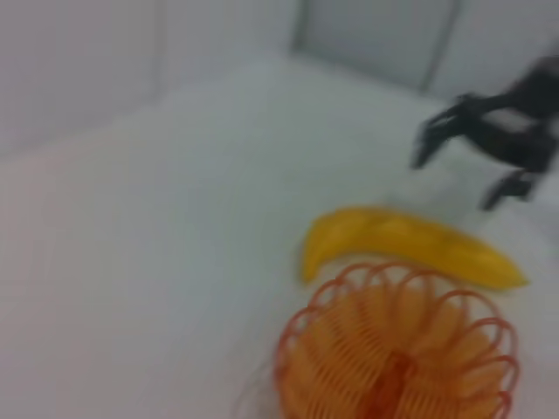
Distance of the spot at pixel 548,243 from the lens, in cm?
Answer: 54.5 cm
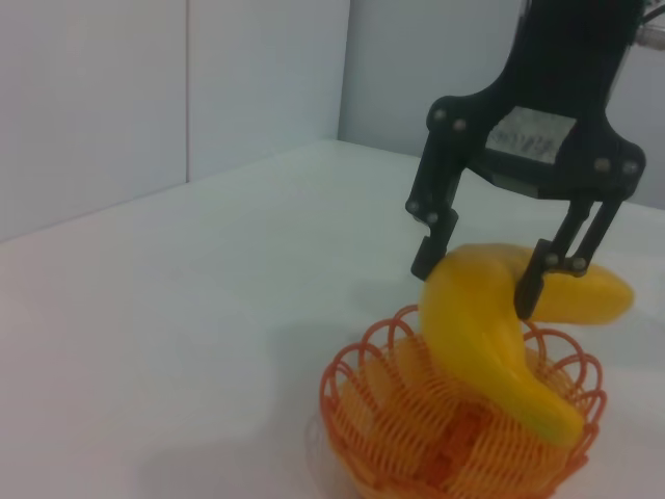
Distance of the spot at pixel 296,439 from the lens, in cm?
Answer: 33.9 cm
